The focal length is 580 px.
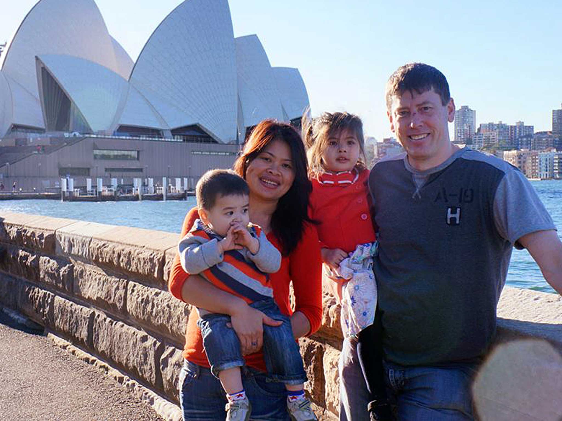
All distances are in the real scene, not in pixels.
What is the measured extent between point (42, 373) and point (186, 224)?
170 cm

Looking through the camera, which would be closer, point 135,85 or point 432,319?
point 432,319

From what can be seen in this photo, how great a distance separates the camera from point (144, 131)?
42.4 metres

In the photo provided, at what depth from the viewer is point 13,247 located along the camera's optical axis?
4020 millimetres

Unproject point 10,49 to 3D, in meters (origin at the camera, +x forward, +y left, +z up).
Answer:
(39.53, 18.41, 10.95)

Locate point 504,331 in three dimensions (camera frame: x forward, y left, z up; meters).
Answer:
(1.28, -0.49, -0.27)

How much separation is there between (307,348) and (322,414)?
8.0 inches

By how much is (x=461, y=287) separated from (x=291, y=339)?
17.3 inches

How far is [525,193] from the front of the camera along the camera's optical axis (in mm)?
1210

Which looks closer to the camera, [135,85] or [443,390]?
[443,390]

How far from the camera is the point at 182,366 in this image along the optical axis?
2316 millimetres

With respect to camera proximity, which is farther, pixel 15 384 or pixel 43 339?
pixel 43 339

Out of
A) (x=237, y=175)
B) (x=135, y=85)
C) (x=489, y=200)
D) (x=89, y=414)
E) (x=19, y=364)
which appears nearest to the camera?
(x=489, y=200)

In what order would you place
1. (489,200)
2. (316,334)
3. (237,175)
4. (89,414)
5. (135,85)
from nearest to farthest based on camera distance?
(489,200)
(237,175)
(316,334)
(89,414)
(135,85)

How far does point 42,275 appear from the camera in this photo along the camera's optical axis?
356 centimetres

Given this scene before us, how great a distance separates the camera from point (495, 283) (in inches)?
49.9

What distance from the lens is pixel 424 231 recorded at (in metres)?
1.30

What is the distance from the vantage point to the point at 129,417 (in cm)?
238

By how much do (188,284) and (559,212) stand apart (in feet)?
69.8

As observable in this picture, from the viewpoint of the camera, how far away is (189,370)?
1506 mm

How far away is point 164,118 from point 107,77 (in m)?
4.65

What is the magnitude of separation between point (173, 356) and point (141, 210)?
25062mm

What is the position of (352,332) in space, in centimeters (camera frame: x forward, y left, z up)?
(143, -17, -30)
